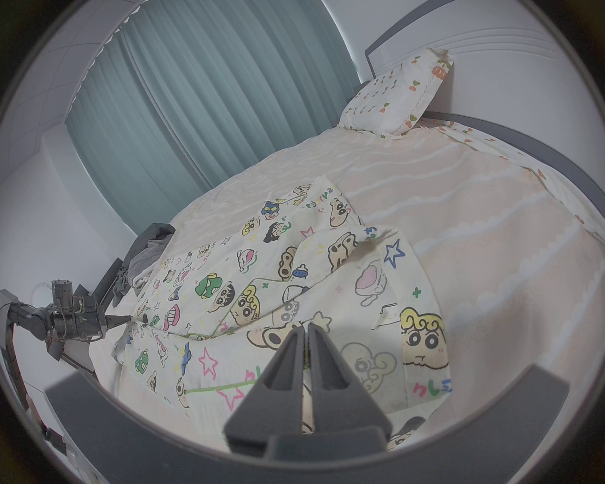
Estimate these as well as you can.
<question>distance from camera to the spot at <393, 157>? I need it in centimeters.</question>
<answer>31.2</answer>
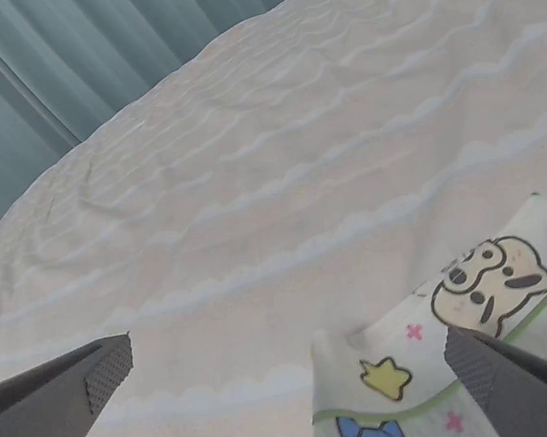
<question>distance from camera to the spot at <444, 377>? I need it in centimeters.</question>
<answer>11.4</answer>
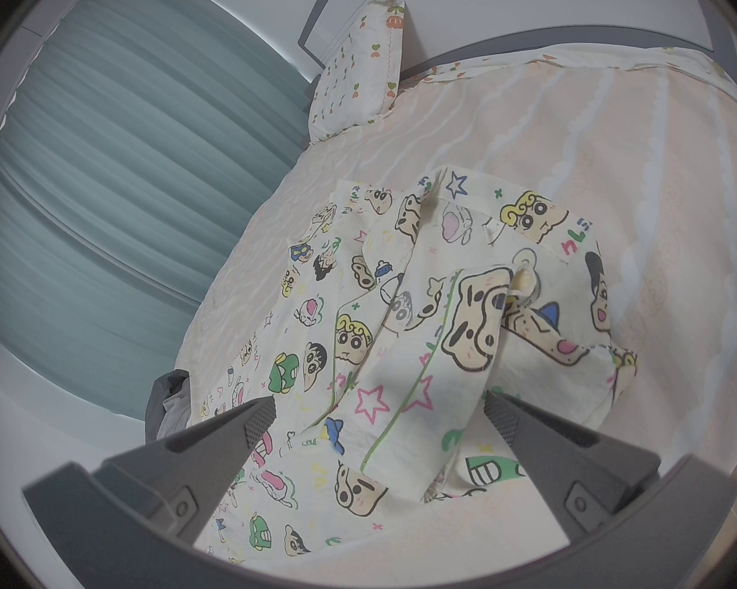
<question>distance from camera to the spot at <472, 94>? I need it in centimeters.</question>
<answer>25.9</answer>
